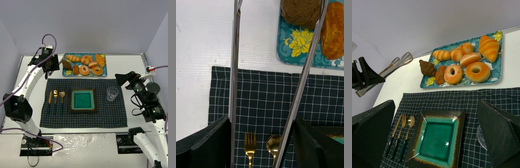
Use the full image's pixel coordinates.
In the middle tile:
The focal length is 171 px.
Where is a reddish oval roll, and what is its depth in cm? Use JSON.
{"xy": [334, 26], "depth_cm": 30.5}
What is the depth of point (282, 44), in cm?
32.7
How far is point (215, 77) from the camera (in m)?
0.326
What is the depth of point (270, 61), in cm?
33.2
